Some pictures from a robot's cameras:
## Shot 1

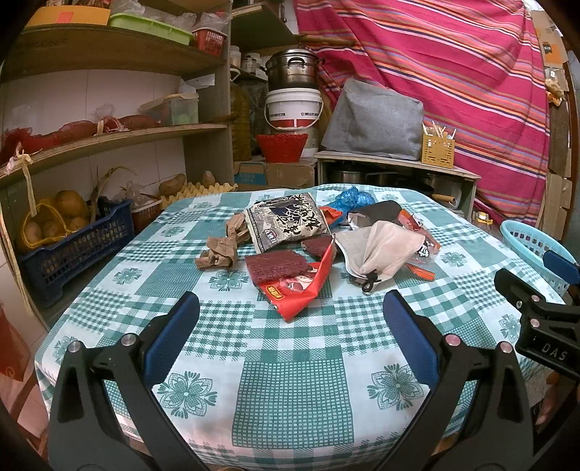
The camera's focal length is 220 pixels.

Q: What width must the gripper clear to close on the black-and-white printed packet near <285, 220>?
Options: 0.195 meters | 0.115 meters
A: 0.115 meters
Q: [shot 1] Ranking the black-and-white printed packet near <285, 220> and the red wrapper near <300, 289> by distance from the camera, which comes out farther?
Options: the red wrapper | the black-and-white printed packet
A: the black-and-white printed packet
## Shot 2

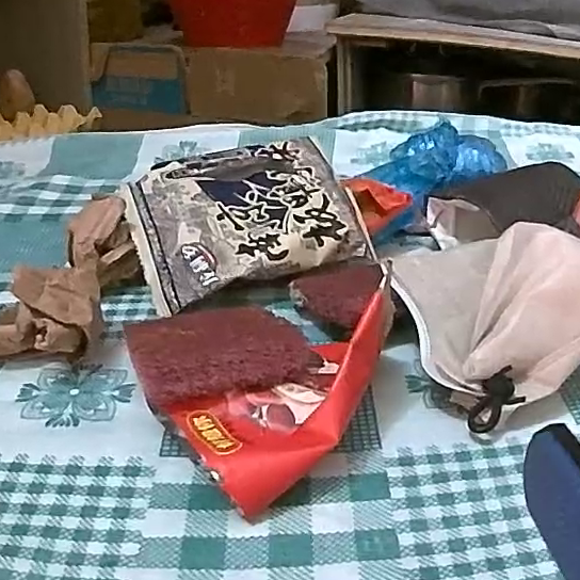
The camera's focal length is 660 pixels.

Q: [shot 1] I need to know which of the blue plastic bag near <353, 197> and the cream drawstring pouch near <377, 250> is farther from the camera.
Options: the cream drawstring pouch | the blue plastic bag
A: the blue plastic bag
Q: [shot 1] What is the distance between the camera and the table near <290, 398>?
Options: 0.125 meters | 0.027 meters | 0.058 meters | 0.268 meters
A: 0.125 meters
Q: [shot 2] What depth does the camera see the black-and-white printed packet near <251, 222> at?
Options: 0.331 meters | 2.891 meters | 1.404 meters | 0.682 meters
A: 0.331 meters
